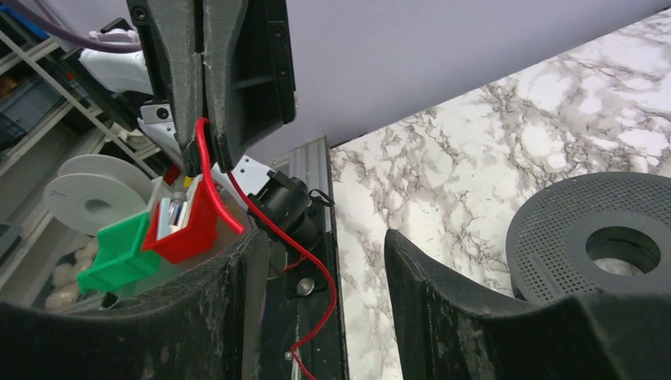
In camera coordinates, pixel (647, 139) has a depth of 45.3 centimeters.
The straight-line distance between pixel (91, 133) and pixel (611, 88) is 287.3 centimeters.
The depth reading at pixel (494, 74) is 70.9 centimeters.
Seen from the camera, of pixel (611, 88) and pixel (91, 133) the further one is pixel (91, 133).
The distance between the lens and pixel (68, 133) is 235.5 centimeters.
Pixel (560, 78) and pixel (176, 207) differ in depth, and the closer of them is pixel (560, 78).
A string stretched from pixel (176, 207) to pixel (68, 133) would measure 226.8 centimeters.
